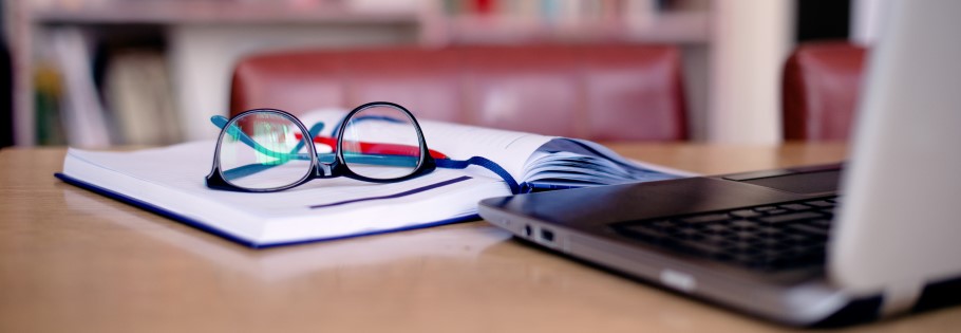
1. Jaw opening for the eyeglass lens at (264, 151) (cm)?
around 5.4 cm
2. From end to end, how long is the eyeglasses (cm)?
around 17.9 cm
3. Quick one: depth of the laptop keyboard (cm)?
around 63.5 cm
